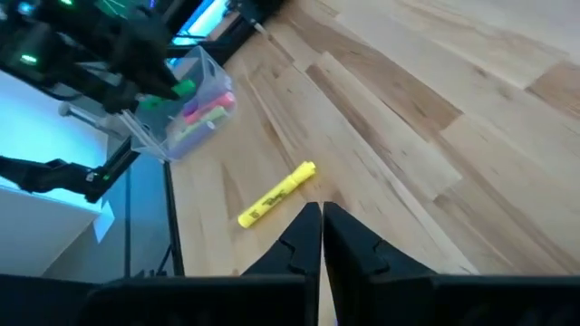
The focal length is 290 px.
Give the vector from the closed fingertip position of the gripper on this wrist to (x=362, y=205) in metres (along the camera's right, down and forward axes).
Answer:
(0.058, 0.024, 0.195)

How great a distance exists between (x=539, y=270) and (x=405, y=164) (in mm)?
132

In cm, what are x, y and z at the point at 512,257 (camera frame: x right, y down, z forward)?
(16.1, 6.9, 21.5)

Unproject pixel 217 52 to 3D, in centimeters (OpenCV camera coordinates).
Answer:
(-16.6, -23.5, 61.5)

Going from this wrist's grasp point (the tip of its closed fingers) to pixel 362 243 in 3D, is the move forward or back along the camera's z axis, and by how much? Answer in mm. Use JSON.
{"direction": "back", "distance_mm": 37}

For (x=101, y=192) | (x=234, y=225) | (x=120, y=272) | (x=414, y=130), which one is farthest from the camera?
(x=120, y=272)

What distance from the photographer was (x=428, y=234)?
256 millimetres

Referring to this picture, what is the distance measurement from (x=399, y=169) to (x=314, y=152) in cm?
11.3

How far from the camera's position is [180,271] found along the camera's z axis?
0.43m

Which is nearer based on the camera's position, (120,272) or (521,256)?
(521,256)

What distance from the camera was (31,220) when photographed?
2.68 m

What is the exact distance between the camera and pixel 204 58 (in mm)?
508

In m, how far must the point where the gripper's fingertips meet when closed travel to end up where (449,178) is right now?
0.20

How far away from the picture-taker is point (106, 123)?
168.9 centimetres

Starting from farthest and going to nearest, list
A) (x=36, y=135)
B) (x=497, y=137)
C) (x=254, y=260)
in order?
(x=36, y=135) > (x=254, y=260) > (x=497, y=137)

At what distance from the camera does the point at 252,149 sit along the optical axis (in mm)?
450

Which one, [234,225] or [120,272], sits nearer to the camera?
[234,225]

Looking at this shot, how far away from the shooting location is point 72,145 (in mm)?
2582

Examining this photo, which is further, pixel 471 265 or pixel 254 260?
pixel 254 260

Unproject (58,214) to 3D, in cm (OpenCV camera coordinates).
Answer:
(-226.4, 47.7, 276.2)

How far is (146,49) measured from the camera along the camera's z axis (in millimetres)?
416

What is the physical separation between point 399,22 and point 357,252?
0.39m

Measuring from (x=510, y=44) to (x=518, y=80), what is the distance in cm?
4.3

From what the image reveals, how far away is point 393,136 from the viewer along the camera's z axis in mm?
315

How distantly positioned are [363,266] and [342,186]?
0.887 feet

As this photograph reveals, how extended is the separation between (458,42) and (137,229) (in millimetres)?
2603

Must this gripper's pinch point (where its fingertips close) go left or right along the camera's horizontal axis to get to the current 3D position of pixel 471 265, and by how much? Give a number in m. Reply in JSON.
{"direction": "right", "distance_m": 0.127}
